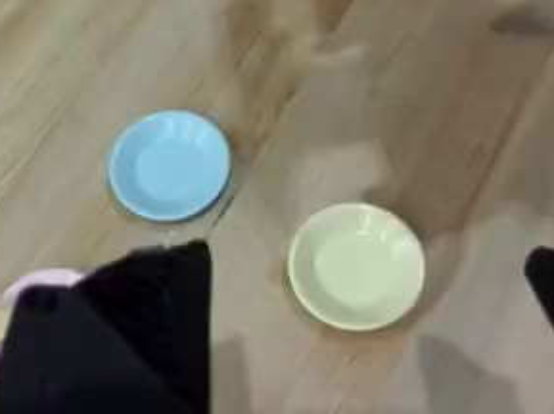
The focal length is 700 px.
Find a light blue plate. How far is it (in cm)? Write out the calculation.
Position in the image: (169, 161)
Endpoints: (110, 166), (229, 166)
Size in pixels = 229 − 110 = 119 px
Physical size ≈ 7.8 cm
Distance from the camera = focal length × physical size ÷ size in pixels = 700 × 7.8 ÷ 119 = 45.9 cm
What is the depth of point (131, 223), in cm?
45.1
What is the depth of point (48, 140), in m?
0.483
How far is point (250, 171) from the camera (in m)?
0.456
